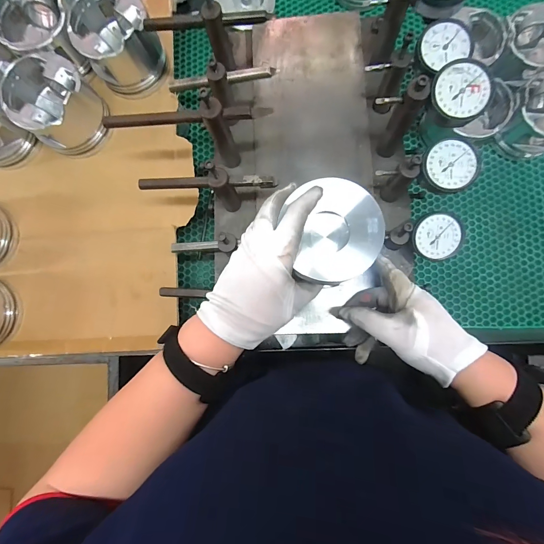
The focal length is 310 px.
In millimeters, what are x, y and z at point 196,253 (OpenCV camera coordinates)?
(-130, -31, 524)

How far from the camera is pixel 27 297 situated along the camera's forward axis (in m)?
0.44

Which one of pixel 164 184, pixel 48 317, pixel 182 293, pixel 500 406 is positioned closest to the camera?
pixel 500 406

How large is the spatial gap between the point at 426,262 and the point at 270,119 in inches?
13.20

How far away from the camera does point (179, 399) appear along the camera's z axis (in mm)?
280

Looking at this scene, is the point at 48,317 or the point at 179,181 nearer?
the point at 179,181

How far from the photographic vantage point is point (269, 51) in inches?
16.78

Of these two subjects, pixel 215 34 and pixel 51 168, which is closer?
pixel 215 34

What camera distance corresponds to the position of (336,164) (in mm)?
400

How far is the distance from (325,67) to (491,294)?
0.44m

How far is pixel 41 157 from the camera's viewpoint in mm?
458

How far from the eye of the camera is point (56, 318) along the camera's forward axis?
0.43m

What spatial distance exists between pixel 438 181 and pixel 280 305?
207 mm

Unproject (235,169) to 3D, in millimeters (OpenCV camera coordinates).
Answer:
(-48, -137, 409)

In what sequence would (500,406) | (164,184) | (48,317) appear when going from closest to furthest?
(500,406) < (164,184) < (48,317)

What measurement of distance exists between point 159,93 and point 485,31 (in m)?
0.53

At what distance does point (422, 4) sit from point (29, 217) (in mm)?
569

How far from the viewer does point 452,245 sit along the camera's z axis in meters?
0.35

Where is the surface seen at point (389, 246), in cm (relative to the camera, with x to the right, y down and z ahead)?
(14.8, -3.2, 38.8)

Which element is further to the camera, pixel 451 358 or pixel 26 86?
pixel 26 86

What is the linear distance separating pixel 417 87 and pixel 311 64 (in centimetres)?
18.4

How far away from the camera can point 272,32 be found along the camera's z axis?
0.43m

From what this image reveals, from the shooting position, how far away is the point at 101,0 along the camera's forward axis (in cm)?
41.2
